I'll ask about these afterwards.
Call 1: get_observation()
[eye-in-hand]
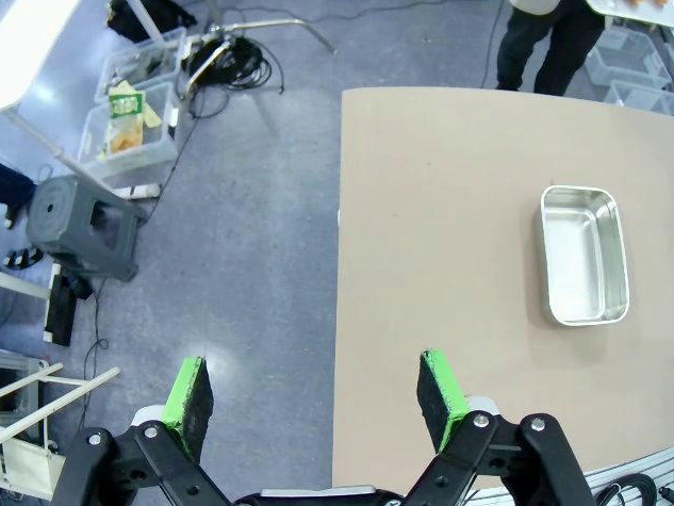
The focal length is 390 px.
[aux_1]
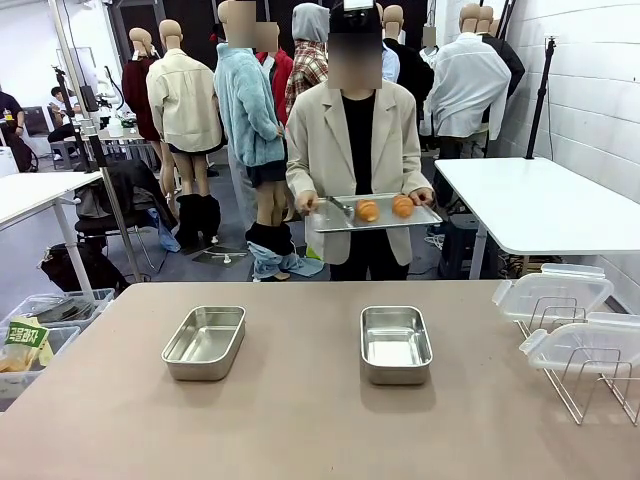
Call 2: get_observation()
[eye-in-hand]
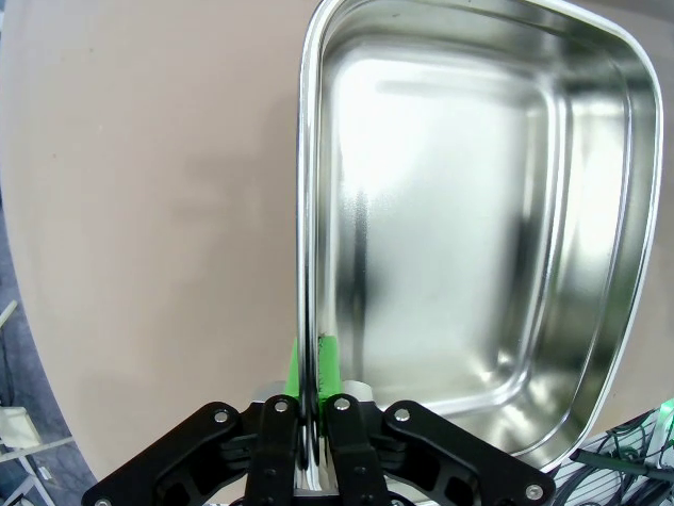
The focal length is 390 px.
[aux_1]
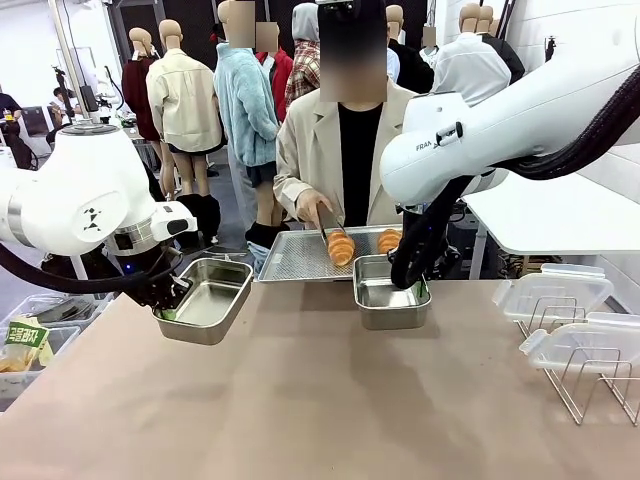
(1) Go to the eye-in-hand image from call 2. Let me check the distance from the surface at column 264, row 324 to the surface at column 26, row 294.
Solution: 0.8 feet.
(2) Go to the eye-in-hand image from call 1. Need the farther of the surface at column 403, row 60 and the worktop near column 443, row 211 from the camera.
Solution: The surface at column 403, row 60.
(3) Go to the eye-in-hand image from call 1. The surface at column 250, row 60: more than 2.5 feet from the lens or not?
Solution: Yes.
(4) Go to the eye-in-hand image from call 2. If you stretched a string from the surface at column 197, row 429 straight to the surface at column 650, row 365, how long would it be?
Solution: 1.5 feet.
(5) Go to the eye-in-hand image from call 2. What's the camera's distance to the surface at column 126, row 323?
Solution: 1.0 feet.
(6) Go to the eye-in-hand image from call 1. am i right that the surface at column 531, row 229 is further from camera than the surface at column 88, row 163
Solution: No.
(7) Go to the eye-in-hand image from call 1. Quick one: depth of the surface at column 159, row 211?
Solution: 5.4 feet.
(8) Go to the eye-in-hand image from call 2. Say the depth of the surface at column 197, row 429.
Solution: 0.3 feet.
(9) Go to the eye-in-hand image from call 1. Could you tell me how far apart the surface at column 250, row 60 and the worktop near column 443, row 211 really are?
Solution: 5.6 feet.
